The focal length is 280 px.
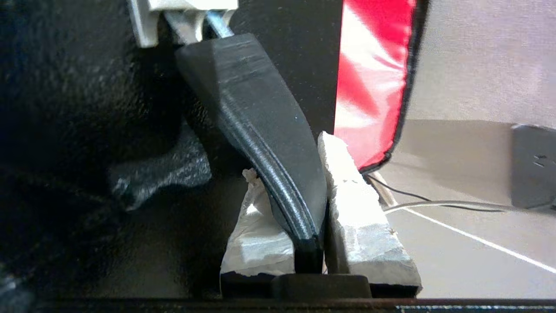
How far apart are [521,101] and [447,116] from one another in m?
0.075

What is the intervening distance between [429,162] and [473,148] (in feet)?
0.293

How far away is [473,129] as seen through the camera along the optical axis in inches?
12.56

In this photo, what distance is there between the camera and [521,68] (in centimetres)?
23.0

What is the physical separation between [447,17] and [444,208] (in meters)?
0.436

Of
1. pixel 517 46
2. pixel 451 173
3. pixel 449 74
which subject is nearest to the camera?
pixel 517 46

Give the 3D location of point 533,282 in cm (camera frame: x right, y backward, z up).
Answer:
(46.1, -50.7, -22.6)

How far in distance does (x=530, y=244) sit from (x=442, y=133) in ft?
1.060

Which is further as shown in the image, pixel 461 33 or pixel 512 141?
pixel 512 141

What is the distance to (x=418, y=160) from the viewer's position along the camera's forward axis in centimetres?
44.7

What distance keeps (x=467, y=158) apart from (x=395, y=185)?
223 millimetres

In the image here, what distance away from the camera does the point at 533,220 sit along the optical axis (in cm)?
41.5

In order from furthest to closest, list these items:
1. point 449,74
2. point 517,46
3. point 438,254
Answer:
1. point 438,254
2. point 449,74
3. point 517,46

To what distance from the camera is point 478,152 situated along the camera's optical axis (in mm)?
348

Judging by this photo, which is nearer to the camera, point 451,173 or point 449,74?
point 449,74

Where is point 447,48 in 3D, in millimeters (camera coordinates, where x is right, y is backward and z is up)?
(151, -251, 99)

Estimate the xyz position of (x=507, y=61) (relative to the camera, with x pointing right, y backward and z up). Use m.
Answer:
(0.190, -0.231, 0.081)

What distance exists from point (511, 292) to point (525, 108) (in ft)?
1.428

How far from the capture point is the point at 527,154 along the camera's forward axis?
0.305m

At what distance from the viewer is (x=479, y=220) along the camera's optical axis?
514 millimetres

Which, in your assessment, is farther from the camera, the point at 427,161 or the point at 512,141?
the point at 427,161

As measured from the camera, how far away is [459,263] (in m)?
0.583

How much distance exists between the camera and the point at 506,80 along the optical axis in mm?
246
